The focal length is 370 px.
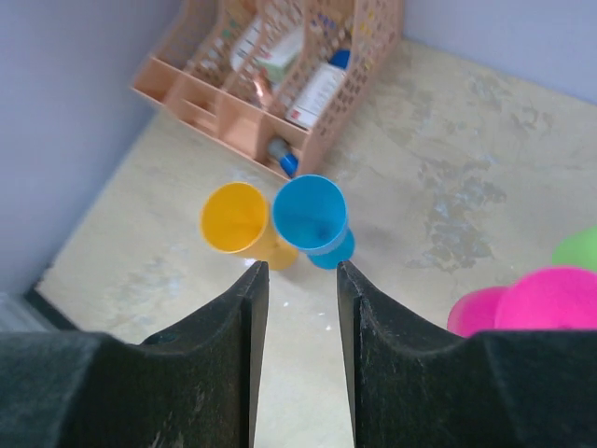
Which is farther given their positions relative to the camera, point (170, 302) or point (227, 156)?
point (227, 156)

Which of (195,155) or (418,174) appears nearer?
(418,174)

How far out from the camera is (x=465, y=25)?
20.97 inches

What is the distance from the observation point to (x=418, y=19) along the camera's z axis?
22.41 inches

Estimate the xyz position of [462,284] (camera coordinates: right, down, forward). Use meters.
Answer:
(0.215, 0.076, 0.499)

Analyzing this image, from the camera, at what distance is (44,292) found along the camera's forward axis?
64.7cm

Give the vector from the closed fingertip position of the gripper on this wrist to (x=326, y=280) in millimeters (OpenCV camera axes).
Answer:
(34, 60, 391)

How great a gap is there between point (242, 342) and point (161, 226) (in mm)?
584

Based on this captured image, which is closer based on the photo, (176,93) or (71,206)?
(176,93)

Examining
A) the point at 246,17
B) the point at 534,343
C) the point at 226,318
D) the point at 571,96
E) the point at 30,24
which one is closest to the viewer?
the point at 534,343

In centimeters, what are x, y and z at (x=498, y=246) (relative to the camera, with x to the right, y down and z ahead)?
(26.7, 2.5, 50.0)

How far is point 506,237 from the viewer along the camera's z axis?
50.1cm

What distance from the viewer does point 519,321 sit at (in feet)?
0.667

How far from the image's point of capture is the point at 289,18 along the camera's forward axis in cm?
60.6

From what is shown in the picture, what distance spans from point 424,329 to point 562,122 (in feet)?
1.935

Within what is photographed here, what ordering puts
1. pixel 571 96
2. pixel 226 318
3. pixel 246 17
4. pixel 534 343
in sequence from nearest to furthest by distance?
pixel 534 343 → pixel 226 318 → pixel 571 96 → pixel 246 17

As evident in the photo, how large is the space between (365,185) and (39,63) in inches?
19.99

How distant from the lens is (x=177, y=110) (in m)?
0.604

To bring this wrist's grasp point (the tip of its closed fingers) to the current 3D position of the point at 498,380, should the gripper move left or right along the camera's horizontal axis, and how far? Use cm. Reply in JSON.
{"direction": "right", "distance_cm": 1.9}

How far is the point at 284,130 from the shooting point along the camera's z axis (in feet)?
1.784

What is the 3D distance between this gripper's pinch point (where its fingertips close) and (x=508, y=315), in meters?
0.133

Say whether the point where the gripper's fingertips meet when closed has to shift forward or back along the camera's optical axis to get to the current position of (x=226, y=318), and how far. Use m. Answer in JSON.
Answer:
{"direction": "back", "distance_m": 0.062}

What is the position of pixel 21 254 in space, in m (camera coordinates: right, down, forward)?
(-0.500, 0.045, 0.638)

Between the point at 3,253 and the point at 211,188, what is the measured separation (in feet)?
1.206

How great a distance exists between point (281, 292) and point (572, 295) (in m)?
0.400

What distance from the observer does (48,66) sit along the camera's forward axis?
0.533 m

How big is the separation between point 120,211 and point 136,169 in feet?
0.269
